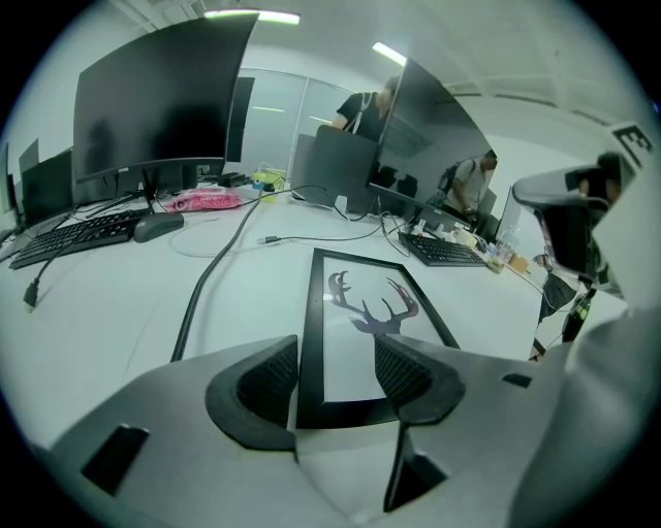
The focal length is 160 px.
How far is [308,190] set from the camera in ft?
1.476

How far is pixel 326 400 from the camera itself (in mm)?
75

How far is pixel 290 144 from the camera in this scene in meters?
2.231

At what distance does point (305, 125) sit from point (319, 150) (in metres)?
2.650

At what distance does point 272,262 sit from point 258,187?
36.8 centimetres

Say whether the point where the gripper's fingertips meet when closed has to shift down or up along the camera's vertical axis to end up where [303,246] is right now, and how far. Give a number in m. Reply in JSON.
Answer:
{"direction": "up", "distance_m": 0.077}

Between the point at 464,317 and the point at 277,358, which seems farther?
the point at 464,317

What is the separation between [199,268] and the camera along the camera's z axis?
14.6cm

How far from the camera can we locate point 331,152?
0.397 metres

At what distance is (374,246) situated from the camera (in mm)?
318

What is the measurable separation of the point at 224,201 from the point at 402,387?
1.361 feet

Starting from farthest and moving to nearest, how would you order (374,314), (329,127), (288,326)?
(329,127) > (374,314) > (288,326)

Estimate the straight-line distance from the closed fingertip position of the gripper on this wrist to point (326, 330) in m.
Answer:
0.028

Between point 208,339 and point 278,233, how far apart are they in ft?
0.682

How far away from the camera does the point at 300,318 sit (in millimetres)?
134

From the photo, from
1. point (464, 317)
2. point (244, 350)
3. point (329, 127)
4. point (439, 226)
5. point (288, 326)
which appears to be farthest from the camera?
point (439, 226)

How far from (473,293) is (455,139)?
448 mm

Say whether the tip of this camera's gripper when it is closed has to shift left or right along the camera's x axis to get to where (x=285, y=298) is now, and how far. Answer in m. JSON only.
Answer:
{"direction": "left", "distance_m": 0.055}

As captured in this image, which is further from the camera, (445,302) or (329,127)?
(329,127)

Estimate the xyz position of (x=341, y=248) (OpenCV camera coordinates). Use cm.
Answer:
(1.5, -2.4, 27.6)

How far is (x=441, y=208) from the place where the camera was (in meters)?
0.469

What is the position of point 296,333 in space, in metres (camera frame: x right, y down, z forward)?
(-0.030, 0.060, 0.121)

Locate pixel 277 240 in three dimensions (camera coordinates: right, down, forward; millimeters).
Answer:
(-87, -32, 236)

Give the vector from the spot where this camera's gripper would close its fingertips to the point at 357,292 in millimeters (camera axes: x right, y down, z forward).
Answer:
(21, -18, 65)

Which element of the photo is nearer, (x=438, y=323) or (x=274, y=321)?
(x=274, y=321)

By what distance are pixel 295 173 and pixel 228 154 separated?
345 millimetres

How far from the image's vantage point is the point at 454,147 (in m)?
0.339
